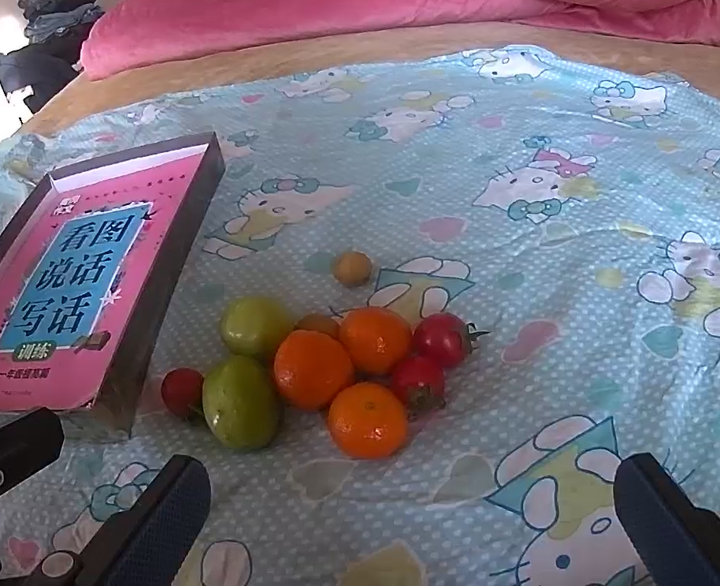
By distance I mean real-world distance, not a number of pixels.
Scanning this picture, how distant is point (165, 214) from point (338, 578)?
33.1cm

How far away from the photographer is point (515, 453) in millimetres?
211

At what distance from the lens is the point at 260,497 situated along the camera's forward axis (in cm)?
22.4

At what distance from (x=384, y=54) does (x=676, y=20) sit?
55.7cm

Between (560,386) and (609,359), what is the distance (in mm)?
36

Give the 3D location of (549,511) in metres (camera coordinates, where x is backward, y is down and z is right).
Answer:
(-0.188, 0.097, 0.083)

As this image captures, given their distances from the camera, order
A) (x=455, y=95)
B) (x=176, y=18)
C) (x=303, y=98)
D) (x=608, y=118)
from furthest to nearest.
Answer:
(x=176, y=18)
(x=303, y=98)
(x=455, y=95)
(x=608, y=118)

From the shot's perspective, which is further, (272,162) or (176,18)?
(176,18)

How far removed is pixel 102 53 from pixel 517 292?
0.956 meters

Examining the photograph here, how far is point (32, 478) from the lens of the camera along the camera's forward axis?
24.4cm

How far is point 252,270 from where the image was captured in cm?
34.0

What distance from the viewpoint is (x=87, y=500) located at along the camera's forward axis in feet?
0.759

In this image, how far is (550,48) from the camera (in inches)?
23.94

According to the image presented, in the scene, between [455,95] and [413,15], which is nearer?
[455,95]

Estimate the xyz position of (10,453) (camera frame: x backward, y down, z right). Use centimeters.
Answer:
(-10.9, 4.4, -10.4)

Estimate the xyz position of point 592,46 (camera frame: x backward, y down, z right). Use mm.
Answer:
(-618, -391, 348)

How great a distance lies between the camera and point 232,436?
0.236 metres

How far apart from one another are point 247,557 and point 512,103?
1.563 ft

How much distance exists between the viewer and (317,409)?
0.256 metres

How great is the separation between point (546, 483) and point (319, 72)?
559 mm

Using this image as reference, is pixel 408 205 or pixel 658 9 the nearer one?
pixel 408 205

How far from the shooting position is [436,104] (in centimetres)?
48.8

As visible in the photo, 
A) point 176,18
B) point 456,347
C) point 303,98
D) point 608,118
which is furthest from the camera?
point 176,18
